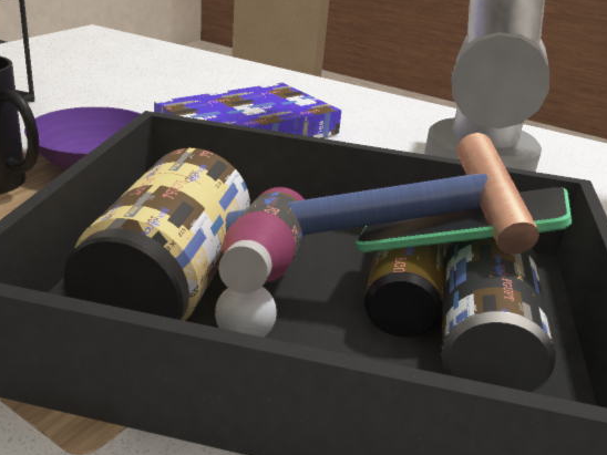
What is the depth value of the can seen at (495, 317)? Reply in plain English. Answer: 0.389 meters, roughly.
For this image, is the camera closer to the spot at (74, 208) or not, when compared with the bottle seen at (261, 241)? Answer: no
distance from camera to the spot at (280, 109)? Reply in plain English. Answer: 0.786 meters.
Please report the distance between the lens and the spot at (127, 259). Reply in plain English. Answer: About 0.396 meters from the camera.
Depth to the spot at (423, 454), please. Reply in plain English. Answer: The depth is 0.342 meters.
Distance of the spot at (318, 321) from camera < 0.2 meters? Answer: no
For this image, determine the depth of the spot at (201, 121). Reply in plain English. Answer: It's about 0.605 meters away.
